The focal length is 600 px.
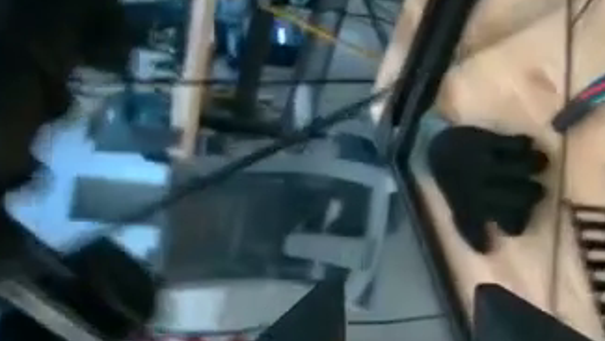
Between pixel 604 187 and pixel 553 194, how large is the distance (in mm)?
56

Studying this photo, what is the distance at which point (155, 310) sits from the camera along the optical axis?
0.248m

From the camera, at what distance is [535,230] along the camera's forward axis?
48.4cm

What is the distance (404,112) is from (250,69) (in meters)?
2.822

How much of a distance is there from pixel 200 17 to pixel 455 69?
2151 mm

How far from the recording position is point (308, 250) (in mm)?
1945

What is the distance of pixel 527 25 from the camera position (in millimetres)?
529

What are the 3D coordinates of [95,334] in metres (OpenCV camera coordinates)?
(-0.078, 0.063, 0.236)

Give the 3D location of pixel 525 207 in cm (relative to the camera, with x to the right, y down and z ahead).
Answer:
(18.5, 3.1, 48.2)

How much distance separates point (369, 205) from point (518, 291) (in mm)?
1407

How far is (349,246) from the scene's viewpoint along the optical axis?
1.946 metres

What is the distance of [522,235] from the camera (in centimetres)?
50.0

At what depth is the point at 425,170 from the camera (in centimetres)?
68.0

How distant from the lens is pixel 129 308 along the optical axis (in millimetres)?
239

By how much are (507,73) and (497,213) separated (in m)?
0.137

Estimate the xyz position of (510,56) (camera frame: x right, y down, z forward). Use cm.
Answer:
(19.5, -10.6, 55.1)

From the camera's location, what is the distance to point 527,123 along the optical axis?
0.514 metres

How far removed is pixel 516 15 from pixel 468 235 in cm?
21.2
